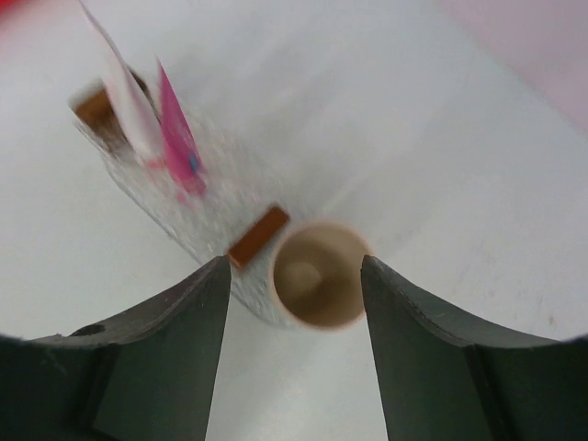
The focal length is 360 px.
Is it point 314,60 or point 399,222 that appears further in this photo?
point 314,60

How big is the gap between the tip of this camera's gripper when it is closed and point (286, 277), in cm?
20.3

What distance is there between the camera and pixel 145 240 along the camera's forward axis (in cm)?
34.5

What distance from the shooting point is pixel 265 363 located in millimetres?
332

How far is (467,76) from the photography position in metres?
0.453

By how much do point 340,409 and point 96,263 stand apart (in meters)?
0.265

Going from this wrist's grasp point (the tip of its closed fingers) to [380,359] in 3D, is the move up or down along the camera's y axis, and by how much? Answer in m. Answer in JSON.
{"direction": "down", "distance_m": 0.027}

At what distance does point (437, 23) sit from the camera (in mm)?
469

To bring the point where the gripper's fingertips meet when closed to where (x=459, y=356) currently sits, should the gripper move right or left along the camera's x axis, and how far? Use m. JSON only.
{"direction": "right", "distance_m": 0.028}

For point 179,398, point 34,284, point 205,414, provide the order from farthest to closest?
point 34,284
point 205,414
point 179,398

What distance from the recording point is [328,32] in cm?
44.2

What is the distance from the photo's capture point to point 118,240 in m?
0.342

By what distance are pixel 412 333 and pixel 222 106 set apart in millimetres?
367

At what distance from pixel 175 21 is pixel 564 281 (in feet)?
1.748

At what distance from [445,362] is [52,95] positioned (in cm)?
44.5

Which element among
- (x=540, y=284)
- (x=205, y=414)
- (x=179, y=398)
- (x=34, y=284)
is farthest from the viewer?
(x=540, y=284)

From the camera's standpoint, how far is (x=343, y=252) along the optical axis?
291mm

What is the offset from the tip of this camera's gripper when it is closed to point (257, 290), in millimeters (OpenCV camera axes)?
(-38, 48, 195)

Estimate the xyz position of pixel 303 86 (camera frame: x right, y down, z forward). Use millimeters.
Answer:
(6, -158, 417)

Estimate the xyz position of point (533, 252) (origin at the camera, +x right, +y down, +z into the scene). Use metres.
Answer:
(0.264, 0.033, 0.400)

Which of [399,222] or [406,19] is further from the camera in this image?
[406,19]

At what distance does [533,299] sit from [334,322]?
26.3 centimetres

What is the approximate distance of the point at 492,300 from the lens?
1.241 ft

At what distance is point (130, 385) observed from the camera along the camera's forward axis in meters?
0.062

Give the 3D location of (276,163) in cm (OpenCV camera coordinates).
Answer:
(-2.4, -6.3, 38.7)

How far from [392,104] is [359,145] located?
72 mm

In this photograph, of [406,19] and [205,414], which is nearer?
[205,414]
